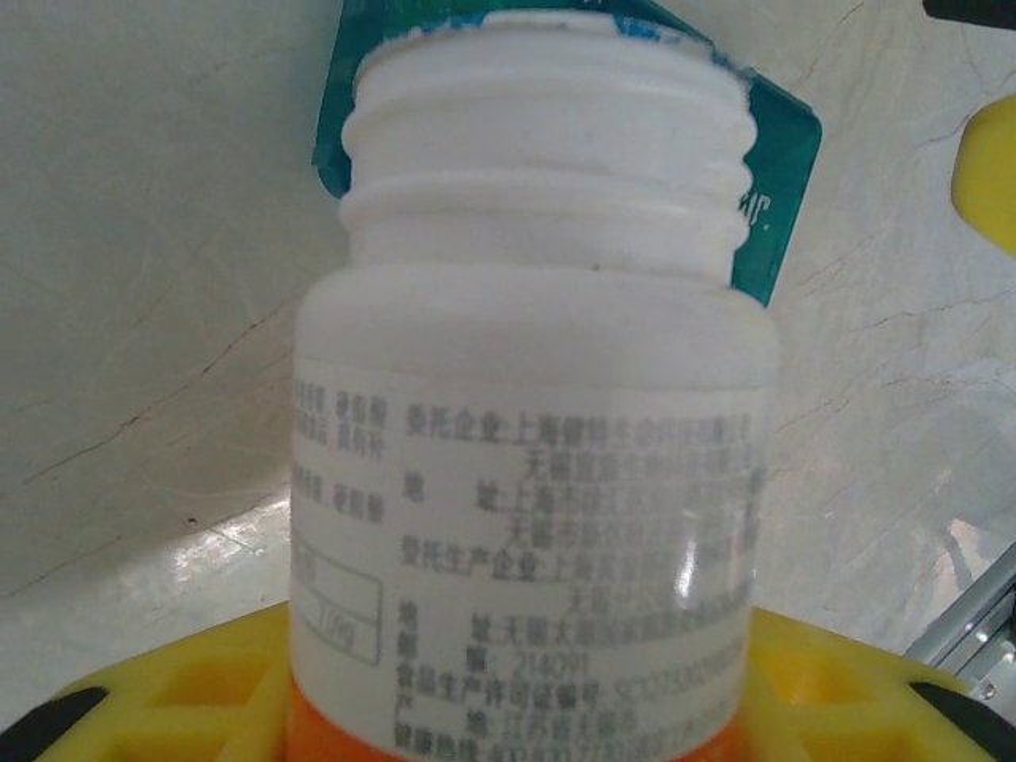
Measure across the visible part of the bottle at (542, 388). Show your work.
Physical span ≈ 4.5 cm
Opposite edges: (296, 384), (772, 393)
Apparent span = √((772 − 296)² + (393 − 384)²) = 476 px
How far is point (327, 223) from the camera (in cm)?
9.8
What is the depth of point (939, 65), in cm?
16.3
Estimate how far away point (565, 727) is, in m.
0.051
